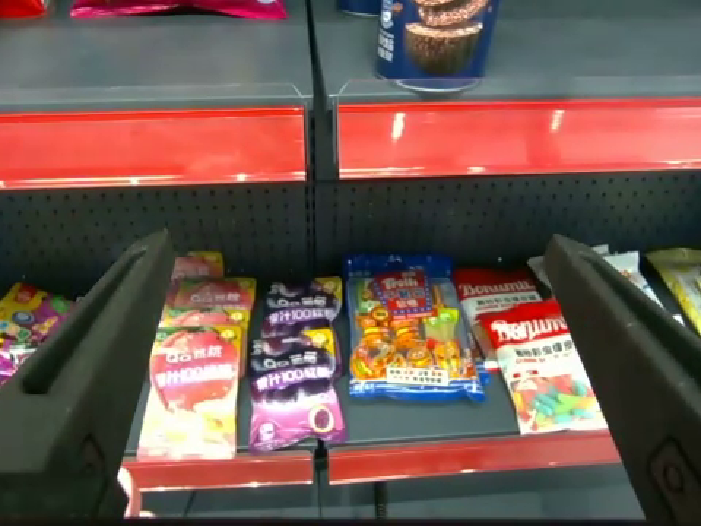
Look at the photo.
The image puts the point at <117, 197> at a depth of 618 millimetres.
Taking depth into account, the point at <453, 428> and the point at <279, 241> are 346 millimetres apart.
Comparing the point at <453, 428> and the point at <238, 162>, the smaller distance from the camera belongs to the point at <238, 162>.
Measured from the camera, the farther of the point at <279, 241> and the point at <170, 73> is the point at <279, 241>.
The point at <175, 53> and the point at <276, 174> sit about 125 millimetres from each other.
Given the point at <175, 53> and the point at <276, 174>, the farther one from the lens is the point at <175, 53>.
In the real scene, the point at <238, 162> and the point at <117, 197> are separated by 438 millimetres, point to point.
